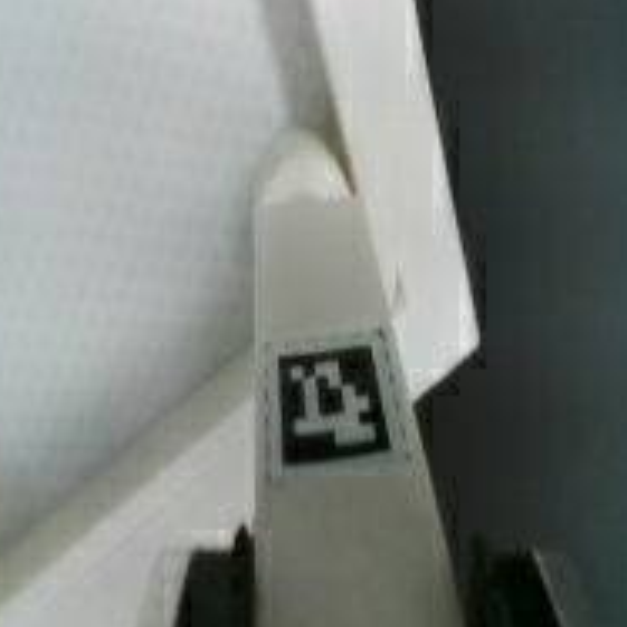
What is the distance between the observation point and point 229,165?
0.19 meters

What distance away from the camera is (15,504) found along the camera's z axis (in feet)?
0.68

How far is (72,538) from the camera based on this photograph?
7.40 inches

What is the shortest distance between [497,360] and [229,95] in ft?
0.41

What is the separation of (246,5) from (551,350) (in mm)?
146

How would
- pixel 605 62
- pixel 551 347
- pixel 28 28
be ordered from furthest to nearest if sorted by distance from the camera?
1. pixel 551 347
2. pixel 605 62
3. pixel 28 28

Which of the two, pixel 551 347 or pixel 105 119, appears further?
pixel 551 347

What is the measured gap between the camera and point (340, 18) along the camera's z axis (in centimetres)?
15.7

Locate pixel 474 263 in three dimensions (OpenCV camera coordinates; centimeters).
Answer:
(6.4, -1.1, 20.8)

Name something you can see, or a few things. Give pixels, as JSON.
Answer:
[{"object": "upright leg", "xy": [343, 444]}]

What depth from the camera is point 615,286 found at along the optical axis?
21.8cm

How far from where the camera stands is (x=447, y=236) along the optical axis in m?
0.17

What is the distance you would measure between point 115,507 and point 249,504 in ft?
0.15

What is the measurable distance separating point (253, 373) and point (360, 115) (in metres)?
0.06

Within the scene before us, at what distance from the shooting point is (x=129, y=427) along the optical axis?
205mm

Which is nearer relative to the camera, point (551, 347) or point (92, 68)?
point (92, 68)

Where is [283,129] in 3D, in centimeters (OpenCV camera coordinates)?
(-1.1, -3.7, 18.8)

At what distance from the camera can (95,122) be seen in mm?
181
